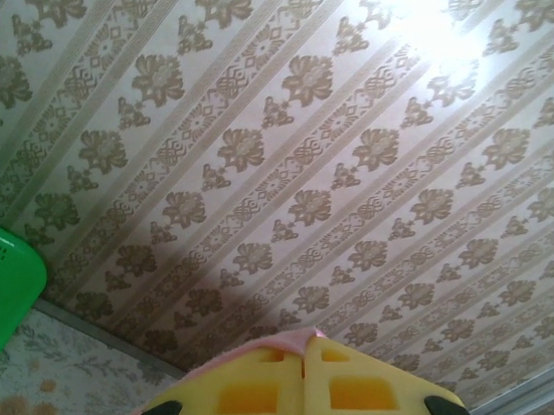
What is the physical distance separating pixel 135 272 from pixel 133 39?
0.374m

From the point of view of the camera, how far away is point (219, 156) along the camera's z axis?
0.568 m

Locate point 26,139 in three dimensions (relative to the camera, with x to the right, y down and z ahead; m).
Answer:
(-0.345, -0.094, 0.552)

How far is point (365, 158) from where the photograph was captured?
571 mm

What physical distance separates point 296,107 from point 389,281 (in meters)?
0.361

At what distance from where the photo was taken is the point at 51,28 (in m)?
0.482

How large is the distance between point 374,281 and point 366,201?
0.169 m

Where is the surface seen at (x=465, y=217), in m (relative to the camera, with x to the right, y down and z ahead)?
(0.308, 0.017, 0.626)

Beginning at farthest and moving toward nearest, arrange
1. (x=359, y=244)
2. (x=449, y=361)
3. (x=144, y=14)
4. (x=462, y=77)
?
(x=449, y=361) → (x=359, y=244) → (x=462, y=77) → (x=144, y=14)

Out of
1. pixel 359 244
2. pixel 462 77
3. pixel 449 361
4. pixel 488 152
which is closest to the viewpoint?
pixel 462 77

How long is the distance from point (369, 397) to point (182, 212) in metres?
0.568

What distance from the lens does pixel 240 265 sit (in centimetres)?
67.1

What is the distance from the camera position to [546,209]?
2.032ft

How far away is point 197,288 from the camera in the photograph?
69.4 cm

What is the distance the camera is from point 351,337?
2.514 ft

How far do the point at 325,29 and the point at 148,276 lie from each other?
0.482m

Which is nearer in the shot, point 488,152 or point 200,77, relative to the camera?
point 200,77

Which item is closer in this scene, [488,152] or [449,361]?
[488,152]

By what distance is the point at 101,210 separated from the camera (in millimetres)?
613

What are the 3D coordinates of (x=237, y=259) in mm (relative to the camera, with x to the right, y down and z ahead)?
(-65, 88, 663)

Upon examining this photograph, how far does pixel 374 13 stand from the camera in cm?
47.2

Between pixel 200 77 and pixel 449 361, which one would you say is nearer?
pixel 200 77

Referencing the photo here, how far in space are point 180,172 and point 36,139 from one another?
197mm
